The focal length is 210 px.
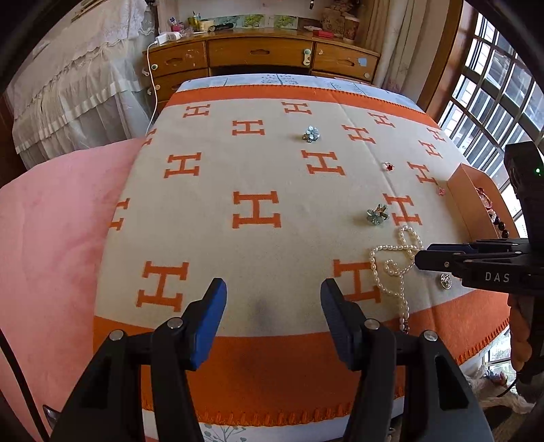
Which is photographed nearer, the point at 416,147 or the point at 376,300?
the point at 376,300

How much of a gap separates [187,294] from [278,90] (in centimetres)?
39.9

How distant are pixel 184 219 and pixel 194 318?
138 mm

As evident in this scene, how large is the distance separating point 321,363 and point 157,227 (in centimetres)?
19.6

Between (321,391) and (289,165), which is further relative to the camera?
(289,165)

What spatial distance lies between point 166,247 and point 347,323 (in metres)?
0.17

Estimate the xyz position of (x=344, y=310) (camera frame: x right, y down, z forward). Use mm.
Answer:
(31, 34, 81)

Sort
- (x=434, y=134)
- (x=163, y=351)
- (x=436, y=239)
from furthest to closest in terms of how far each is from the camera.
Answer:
(x=434, y=134) → (x=436, y=239) → (x=163, y=351)

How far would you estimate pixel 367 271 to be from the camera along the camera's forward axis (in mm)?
176

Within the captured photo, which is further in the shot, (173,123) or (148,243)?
(173,123)

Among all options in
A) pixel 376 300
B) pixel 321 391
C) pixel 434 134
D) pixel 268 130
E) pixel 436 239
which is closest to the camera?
pixel 321 391

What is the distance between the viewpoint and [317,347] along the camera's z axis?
0.14 meters

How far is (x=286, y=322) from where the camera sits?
0.15 metres

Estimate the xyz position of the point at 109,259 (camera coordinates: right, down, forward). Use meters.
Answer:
(-0.168, 0.030, 0.169)

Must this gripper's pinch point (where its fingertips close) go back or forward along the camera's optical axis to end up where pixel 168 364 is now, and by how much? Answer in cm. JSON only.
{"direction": "back", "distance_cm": 7.8}

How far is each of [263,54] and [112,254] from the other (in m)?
1.02

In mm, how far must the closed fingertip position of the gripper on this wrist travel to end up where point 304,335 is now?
57

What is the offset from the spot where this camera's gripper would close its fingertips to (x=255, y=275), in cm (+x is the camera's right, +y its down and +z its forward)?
(-1.3, 0.3, 4.1)

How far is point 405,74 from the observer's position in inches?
26.31

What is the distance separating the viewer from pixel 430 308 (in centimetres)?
15.6

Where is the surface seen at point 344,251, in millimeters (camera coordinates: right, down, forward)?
(68, 19, 186)

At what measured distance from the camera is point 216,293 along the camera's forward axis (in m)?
0.10

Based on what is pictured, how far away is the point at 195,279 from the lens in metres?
0.17

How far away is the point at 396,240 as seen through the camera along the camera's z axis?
0.634ft

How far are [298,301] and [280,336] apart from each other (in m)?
0.03

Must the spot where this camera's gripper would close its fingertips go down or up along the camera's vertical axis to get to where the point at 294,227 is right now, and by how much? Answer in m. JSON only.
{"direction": "up", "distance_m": 0.037}

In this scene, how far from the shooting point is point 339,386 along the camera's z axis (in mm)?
125
